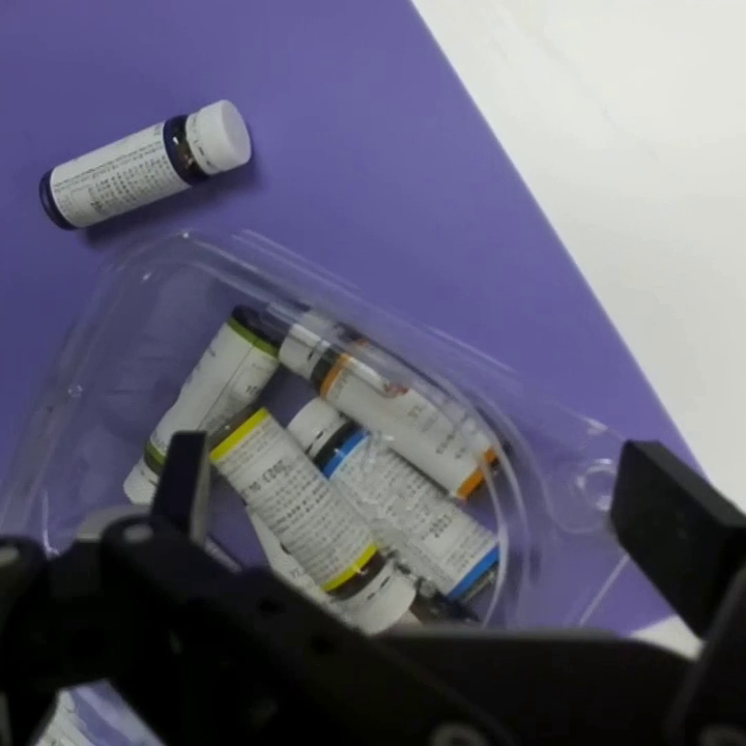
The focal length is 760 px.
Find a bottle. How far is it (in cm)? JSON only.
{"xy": [194, 146], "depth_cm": 26.2}
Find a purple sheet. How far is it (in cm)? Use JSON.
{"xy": [378, 184], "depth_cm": 25.8}
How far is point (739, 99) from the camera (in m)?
0.216
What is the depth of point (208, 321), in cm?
28.8
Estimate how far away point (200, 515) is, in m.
0.135
